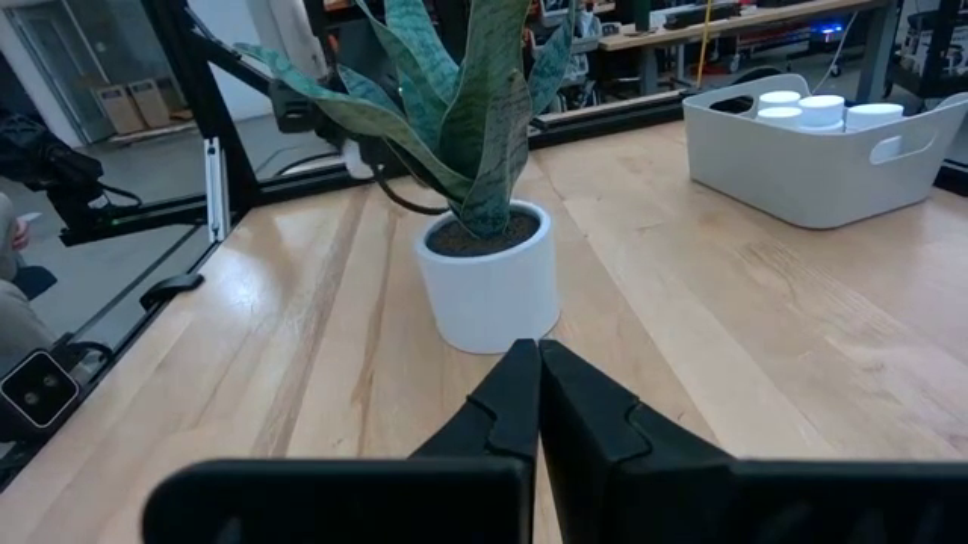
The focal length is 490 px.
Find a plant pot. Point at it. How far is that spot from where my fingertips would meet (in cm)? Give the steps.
Where the fingertips would meet: pixel (532, 358), depth ≈ 10.9 cm
Plant pot: pixel (492, 292), depth ≈ 31.1 cm
Forward = object depth - fingertip depth = 31.1 - 10.9 = 20.2 cm
Right of the fingertips ≈ -0.6 cm
Down from the fingertips ≈ -0.8 cm
Straight-line distance = sqrt(forward^2 + right^2 + down^2) = sqrt(20.2^2 + (-0.6)^2 + (-0.8)^2) = 20.2 cm
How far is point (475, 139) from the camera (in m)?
0.27
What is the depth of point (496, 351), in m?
0.34
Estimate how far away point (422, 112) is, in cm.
29.0
